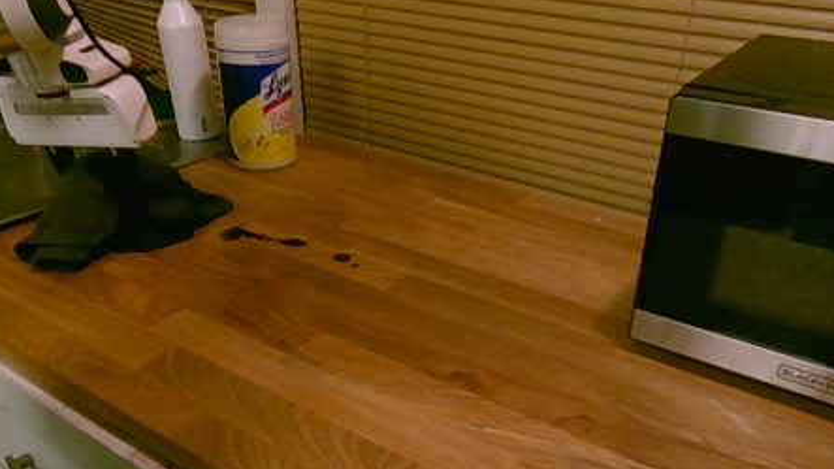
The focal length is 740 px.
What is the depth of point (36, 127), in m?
0.873
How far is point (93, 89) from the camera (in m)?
0.796
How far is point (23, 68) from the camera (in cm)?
79.2
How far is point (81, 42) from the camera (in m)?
0.811
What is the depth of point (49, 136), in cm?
87.4
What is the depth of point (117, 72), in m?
0.806
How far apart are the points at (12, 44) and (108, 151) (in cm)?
17.7
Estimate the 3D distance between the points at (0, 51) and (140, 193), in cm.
23.4
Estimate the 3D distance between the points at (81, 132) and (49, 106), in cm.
4.7
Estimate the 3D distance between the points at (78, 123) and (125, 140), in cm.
6.3
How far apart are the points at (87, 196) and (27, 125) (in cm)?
10.8
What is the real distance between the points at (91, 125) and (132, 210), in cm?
11.2
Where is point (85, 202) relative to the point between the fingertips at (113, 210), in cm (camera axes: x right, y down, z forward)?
-3.8, -1.0, 0.5
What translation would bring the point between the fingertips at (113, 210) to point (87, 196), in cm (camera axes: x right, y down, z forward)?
-3.6, -1.8, 0.7
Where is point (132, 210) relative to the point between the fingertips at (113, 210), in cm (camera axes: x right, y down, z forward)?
3.5, 0.4, -3.0
